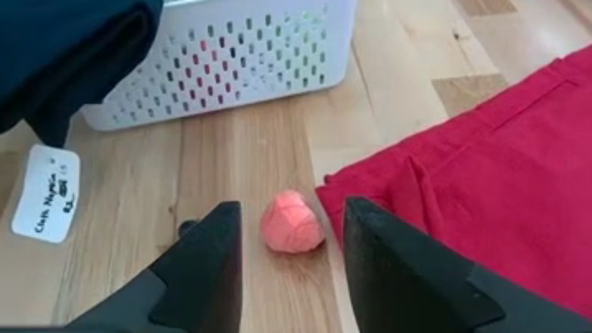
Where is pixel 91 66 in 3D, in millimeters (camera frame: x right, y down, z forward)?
(-101, -49, 252)

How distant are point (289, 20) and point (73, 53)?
0.120 metres

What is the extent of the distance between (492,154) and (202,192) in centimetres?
15.8

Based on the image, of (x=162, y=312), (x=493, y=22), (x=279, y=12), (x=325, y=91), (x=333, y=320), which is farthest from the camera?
(x=493, y=22)

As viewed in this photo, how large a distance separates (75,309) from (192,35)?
153mm

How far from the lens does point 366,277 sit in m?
0.094

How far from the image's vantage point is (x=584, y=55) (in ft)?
1.196

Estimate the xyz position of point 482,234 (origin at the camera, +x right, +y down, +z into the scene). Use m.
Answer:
(0.086, 0.031, 0.262)

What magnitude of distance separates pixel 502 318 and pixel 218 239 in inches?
1.63

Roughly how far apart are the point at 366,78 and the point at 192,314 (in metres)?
0.322

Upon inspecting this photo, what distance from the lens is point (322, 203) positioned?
279 millimetres

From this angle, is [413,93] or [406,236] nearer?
[406,236]

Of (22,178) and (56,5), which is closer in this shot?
(56,5)

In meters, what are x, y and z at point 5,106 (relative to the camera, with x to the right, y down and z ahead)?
(-0.143, -0.029, 0.248)

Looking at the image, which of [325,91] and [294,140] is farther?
[325,91]

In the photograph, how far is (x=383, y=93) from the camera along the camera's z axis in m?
0.357

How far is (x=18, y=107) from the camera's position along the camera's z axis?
0.251m

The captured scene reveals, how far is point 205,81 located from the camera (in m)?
0.318

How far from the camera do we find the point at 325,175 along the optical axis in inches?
11.67

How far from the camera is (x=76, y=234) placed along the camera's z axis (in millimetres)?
279

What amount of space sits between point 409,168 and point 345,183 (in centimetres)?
3.4

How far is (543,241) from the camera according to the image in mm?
258

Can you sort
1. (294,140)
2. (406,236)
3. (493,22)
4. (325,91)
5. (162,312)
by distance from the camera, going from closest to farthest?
(162,312) < (406,236) < (294,140) < (325,91) < (493,22)
